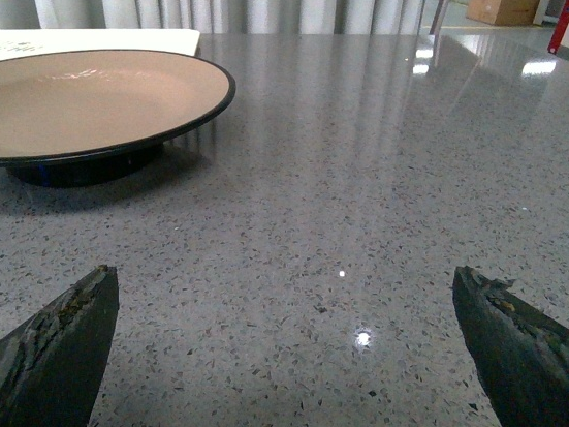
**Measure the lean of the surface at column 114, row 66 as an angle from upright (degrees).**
57°.

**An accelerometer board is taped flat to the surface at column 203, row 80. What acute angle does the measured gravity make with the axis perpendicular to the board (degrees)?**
29°.

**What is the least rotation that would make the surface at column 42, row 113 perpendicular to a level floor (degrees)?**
87°.

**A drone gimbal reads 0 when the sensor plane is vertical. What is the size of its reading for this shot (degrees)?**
35°.

